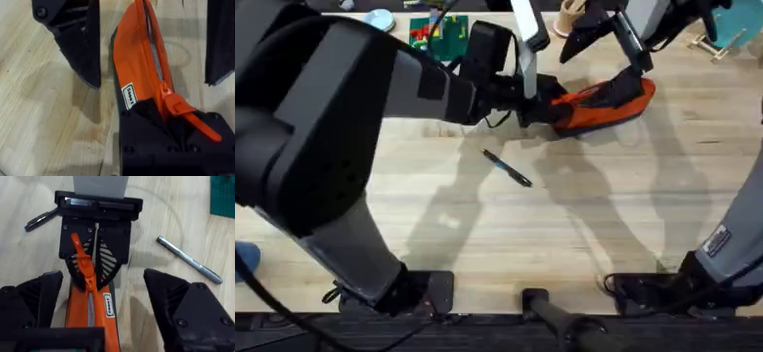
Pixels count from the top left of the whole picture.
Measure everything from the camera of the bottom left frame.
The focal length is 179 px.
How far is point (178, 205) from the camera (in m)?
0.380
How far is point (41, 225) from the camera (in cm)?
35.2
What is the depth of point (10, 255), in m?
0.332
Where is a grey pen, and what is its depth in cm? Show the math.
Location: (189, 259)
Opposite edges: (157, 238), (222, 283)
Size in pixels = sqrt((222 - 157)^2 + (283 - 238)^2) = 79 px
Physical size: about 14.2 cm
Distance from the camera = focal length * physical size / size in pixels = 179 * 14.2 / 79 = 32.2 cm
